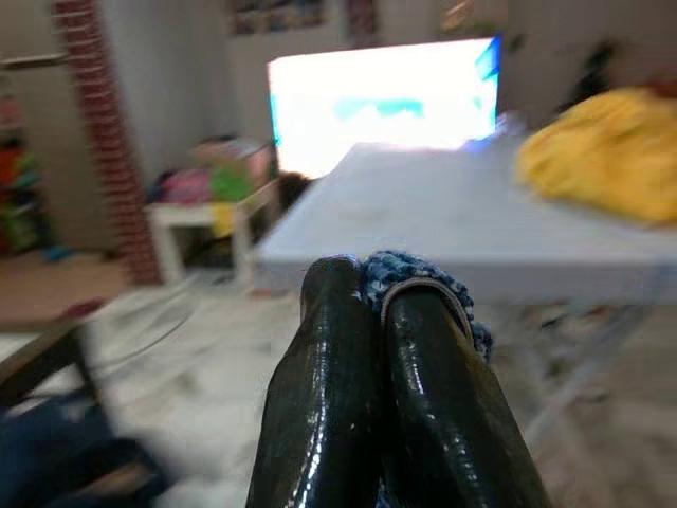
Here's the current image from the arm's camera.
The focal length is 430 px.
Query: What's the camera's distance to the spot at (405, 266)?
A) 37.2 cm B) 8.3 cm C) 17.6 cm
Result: B)
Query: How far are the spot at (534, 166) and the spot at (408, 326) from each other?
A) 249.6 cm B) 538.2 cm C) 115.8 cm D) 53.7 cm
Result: D)
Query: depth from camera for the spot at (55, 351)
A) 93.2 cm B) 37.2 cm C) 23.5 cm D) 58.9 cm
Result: A)
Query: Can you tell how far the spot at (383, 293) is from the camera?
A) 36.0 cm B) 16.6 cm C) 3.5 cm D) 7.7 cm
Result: D)
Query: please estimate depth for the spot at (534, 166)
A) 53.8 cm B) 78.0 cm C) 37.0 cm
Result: A)
